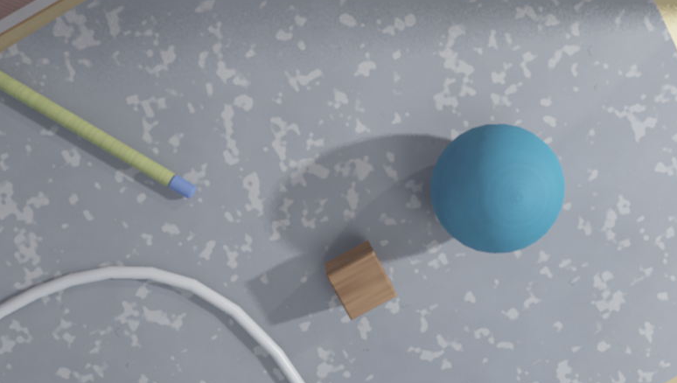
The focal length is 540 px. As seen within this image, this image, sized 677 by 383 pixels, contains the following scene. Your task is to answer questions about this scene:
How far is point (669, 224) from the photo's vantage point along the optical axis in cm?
27.3

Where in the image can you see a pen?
[84,128]

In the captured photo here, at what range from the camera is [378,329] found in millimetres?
273

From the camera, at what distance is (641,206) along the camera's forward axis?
0.271 metres

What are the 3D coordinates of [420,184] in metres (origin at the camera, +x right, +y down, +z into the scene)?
(0.040, -0.003, 0.265)

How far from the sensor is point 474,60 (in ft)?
0.849

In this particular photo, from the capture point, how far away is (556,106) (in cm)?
26.3

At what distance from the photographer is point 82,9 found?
24.8cm

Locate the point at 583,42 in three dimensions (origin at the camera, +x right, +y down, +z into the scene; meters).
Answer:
(0.118, -0.071, 0.260)

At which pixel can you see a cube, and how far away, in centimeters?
(359, 280), 24.5 centimeters

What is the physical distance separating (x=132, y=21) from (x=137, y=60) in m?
0.018

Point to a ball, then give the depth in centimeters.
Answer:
(497,188), 21.0 centimeters

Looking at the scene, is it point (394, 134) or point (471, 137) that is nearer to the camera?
point (471, 137)

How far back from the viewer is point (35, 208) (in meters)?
0.258

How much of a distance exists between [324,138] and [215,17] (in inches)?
2.94

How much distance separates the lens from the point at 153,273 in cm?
25.9

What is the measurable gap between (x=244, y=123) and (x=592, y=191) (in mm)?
175

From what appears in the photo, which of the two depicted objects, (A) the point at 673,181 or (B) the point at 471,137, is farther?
(A) the point at 673,181

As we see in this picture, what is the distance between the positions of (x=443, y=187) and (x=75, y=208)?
0.566 feet

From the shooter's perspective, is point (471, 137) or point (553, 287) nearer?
point (471, 137)
